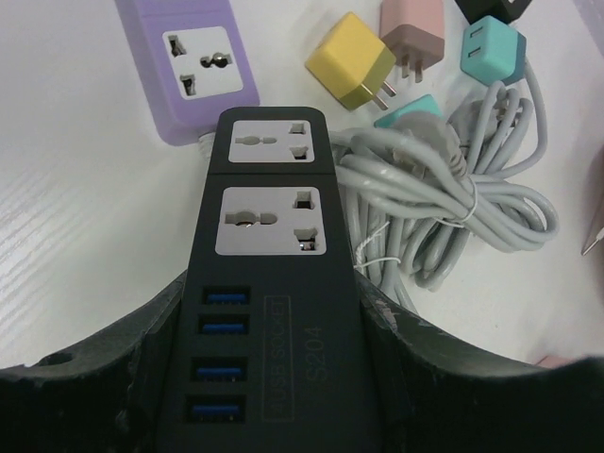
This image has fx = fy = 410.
Suppose the yellow plug is slid to the left in the camera's view while the gripper stays still. Relative to the gripper, is the yellow plug moving toward it or away from it?
(a) toward it (b) away from it
(a) toward it
To guard the yellow plug against a sideways collision with the purple power strip @ (187, 112), on which side of the yellow plug should a bumper go, left or right?
(a) left (b) right
(a) left
Is the gripper's right side, from the camera's view, the side facing the purple power strip @ (187, 112)?
(a) yes (b) no
(b) no
If a flash went off at the camera, which object would its light reach first, the yellow plug or the black power strip @ (270, 384)?
(a) the black power strip (b) the yellow plug
(a) the black power strip
If a cord tied at the lens exactly reached the purple power strip @ (187, 112), would it be too short for the black power strip @ (270, 384)?
(a) no (b) yes
(a) no
